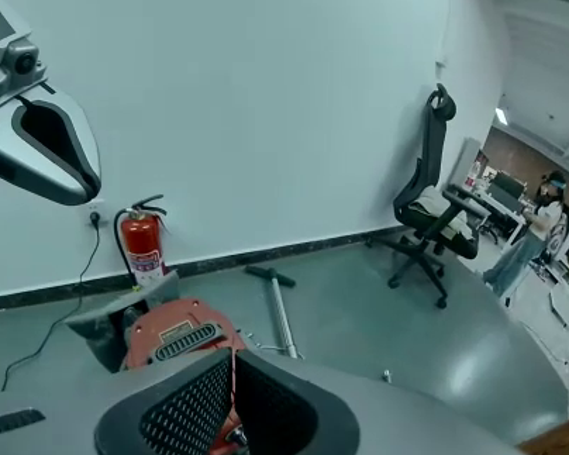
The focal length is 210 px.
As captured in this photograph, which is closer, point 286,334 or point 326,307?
point 286,334

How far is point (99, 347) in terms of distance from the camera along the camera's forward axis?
0.328m

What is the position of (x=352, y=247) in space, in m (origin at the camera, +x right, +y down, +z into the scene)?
(0.509, 0.141, 1.587)

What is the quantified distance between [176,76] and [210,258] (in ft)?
2.491

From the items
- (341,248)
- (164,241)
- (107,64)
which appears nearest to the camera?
(107,64)

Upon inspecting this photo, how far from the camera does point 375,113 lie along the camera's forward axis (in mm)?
1013

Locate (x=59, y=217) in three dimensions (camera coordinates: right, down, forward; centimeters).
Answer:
(-75.9, -5.2, 47.6)

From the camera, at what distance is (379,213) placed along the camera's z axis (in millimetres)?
1584

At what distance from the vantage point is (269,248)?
1.144 meters

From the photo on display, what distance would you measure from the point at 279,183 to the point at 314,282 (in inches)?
22.67

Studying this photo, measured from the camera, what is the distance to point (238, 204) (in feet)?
2.908

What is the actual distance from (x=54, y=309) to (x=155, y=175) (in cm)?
76.0

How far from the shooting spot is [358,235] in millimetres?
1590

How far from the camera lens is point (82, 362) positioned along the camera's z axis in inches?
17.57

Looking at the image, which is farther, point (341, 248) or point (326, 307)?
point (341, 248)

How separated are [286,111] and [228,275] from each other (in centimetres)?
79.3

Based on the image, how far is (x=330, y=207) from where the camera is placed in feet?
4.045
